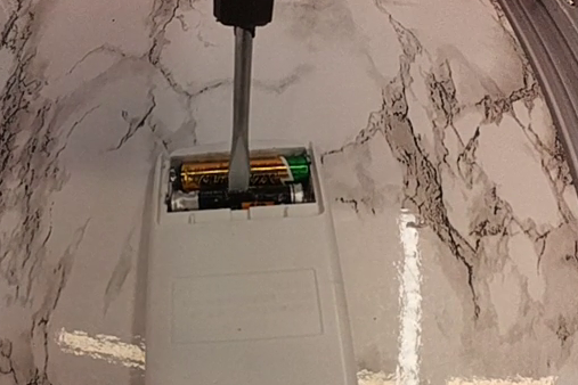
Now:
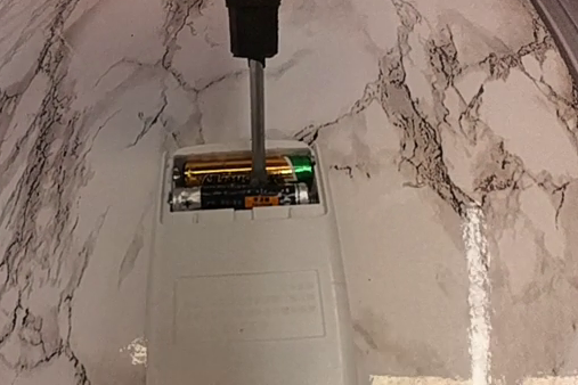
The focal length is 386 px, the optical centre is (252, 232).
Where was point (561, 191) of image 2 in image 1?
[543, 239]
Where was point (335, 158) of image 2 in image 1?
[341, 190]
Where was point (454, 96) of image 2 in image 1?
[453, 136]
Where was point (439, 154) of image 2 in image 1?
[439, 195]
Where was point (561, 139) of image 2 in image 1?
[544, 188]
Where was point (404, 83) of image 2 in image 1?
[406, 117]
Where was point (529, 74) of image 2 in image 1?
[519, 121]
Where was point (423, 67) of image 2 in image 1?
[424, 102]
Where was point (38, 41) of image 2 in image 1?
[2, 12]
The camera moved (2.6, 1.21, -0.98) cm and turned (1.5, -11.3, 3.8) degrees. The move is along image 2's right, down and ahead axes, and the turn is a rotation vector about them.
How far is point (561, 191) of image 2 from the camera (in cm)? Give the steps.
Match in image 1: (543, 239)
Lens distortion: too large to triangulate
Estimated depth ≈ 10.9 cm
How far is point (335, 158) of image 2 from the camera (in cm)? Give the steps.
Match in image 1: (341, 190)
Lens distortion: small
With the camera's turn undone = (341, 190) rotated by (-1.5, 11.3, -3.8) degrees = (423, 189)
Disparity in x = 423 - 335 = 88 px
Pixels from centre = 423 - 252 = 171 px
Depth = (focal length × move right - pixels from centre × move ahead) / disparity = (386 × 2.6 - 171 × (-0.98)) / 88 = (1003.6 - (-167.58)) / 88 = 1171.18 / 88 = 13.3 cm
